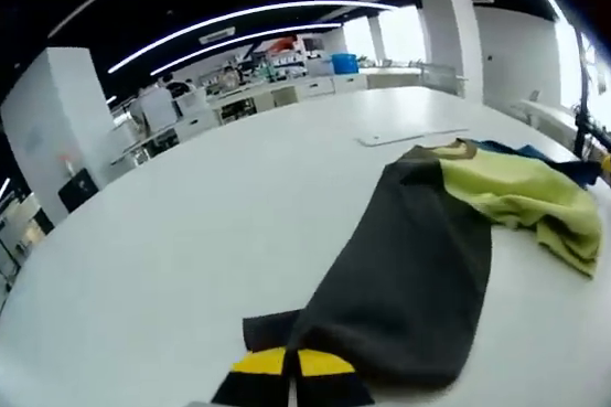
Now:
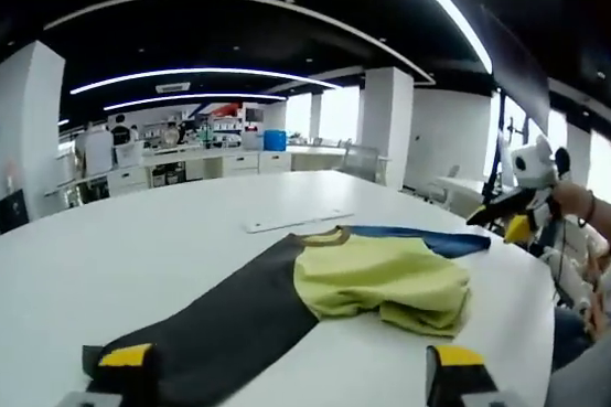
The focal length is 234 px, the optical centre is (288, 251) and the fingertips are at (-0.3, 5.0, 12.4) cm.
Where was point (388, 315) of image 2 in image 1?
[545, 236]
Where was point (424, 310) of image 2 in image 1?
[573, 233]
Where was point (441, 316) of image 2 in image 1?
[587, 243]
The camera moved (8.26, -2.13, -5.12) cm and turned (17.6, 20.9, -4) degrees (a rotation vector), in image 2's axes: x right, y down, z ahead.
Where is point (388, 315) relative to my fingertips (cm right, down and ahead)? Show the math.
Same point in image 1: (545, 236)
Lens distortion: too large to triangulate
Estimated depth ≈ 25.4 cm
Right of the camera ≈ 11.9 cm
Down from the camera ≈ 7.6 cm
Offset = (right, down, depth) − fingertips = (11.9, 7.6, 25.4) − (-0.3, 5.0, 12.4) = (12.2, 2.6, 13.0) cm
If I closed now, would that point be between the fingertips? no
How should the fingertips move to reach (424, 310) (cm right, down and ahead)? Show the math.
Same point in image 1: (573, 233)
Lens distortion: too large to triangulate
Estimated depth ≈ 25.3 cm
Right of the camera ≈ 17.1 cm
Down from the camera ≈ 7.5 cm
Offset = (right, down, depth) − fingertips = (17.1, 7.5, 25.3) − (-0.3, 5.0, 12.4) = (17.4, 2.5, 12.9) cm
If I closed now, would that point be between the fingertips? no
